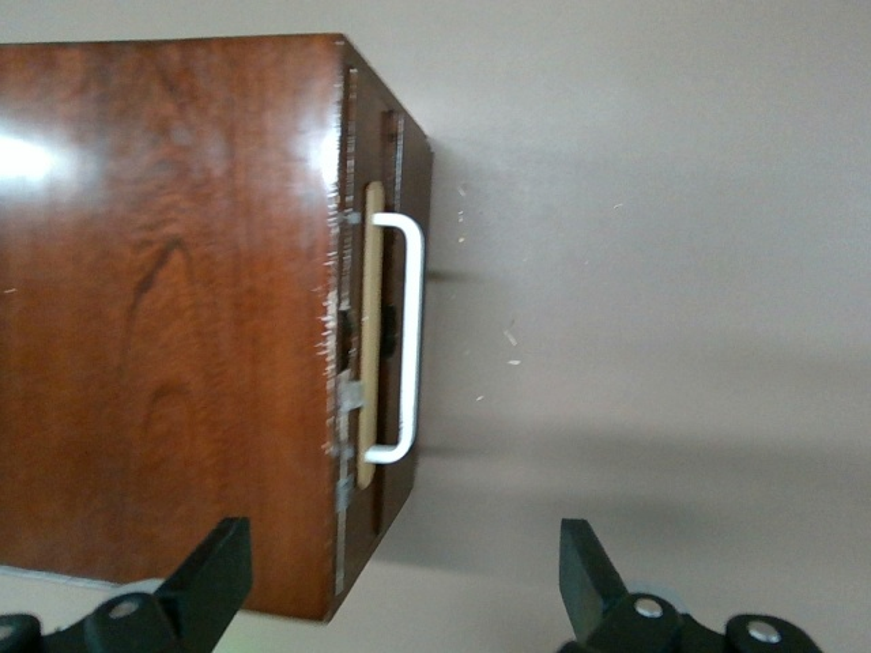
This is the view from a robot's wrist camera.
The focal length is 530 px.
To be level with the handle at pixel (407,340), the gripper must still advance 18.1cm.
